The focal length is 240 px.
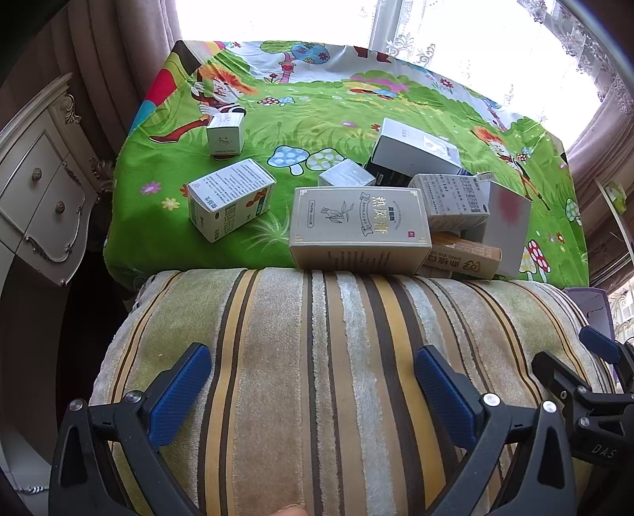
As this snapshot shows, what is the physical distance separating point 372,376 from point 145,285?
0.21 meters

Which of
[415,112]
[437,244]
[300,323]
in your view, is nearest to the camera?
[300,323]

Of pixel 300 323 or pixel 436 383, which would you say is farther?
pixel 300 323

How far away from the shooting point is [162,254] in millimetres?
196

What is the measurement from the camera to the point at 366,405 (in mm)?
89

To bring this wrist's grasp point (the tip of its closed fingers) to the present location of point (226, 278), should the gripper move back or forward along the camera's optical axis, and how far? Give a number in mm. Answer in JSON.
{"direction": "forward", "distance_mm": 25}

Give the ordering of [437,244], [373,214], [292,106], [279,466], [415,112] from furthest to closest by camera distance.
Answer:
1. [415,112]
2. [292,106]
3. [437,244]
4. [373,214]
5. [279,466]

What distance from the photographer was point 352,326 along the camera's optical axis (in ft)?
0.39

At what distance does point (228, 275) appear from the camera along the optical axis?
6.30 inches

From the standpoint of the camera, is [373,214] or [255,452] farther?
[373,214]

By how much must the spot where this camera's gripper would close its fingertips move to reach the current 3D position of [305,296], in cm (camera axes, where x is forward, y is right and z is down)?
(0.5, -0.4, -2.3)

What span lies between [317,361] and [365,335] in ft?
0.09

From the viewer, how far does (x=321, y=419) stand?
0.280 feet

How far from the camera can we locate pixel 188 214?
19.6 centimetres

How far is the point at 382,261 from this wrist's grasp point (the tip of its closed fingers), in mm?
74

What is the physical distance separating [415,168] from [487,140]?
0.42 metres

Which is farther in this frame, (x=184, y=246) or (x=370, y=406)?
(x=184, y=246)

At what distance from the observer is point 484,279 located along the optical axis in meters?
0.18

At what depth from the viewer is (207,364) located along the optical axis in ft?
0.34

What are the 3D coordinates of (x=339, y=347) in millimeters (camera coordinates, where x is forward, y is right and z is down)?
(108, 12, 34)

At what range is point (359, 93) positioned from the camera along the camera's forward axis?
39.3 cm

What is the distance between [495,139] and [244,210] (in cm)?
62.1

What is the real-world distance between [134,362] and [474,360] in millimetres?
191

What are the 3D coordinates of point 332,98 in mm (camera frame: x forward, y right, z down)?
(363, 36, -322)

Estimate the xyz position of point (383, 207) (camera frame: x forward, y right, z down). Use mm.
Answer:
(161, 49, -46)

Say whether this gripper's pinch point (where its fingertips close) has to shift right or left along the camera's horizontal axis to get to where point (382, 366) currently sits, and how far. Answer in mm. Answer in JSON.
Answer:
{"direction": "right", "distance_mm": 32}

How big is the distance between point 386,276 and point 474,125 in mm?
559
